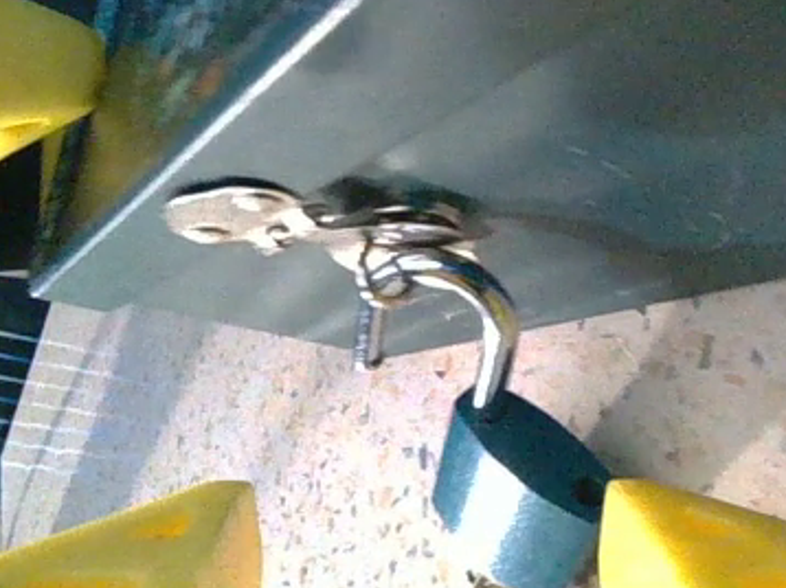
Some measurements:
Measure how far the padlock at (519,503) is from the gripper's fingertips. around 0.023m
